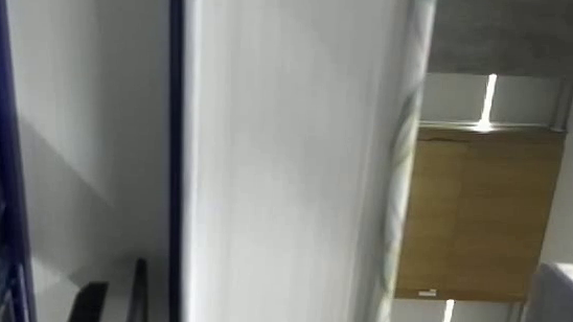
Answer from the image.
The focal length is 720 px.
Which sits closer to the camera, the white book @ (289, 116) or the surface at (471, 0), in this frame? white book @ (289, 116)
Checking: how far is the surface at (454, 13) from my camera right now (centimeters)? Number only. 348.2
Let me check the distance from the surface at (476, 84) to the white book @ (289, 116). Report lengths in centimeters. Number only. 429.5
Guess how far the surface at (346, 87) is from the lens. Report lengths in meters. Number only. 0.125
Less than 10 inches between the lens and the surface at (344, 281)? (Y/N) Y.
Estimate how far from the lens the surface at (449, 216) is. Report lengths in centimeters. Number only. 422.1
